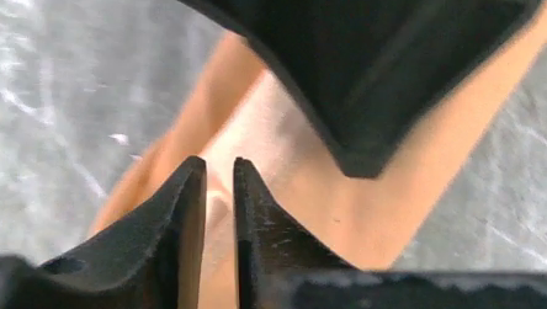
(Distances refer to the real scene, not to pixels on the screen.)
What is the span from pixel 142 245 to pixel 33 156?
0.163 meters

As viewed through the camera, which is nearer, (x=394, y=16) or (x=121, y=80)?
(x=394, y=16)

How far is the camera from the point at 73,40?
0.690 ft

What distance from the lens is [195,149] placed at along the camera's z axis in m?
0.194

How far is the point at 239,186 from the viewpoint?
0.120m

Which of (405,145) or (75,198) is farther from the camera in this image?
(75,198)

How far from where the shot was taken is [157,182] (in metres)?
0.201

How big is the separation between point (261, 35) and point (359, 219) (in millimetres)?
92

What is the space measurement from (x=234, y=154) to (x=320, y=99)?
56mm

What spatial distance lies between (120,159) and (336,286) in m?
0.190

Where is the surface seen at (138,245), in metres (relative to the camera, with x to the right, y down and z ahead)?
(-0.022, 0.014, 0.085)

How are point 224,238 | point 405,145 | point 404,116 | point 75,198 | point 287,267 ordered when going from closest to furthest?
1. point 287,267
2. point 404,116
3. point 405,145
4. point 224,238
5. point 75,198

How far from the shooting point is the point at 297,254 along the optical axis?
8.4 centimetres

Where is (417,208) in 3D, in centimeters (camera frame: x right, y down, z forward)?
(4.6, 1.7, 17.9)

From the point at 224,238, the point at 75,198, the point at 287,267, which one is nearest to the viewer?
the point at 287,267

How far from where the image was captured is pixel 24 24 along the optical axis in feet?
0.707

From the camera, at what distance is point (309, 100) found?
0.138 m

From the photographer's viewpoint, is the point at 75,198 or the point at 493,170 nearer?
the point at 493,170

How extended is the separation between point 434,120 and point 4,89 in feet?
0.581

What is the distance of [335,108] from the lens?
0.144 meters

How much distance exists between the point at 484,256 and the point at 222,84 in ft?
0.344

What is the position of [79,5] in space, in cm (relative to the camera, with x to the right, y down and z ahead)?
(-7.9, -6.0, 20.7)

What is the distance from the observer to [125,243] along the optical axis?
8.7 cm
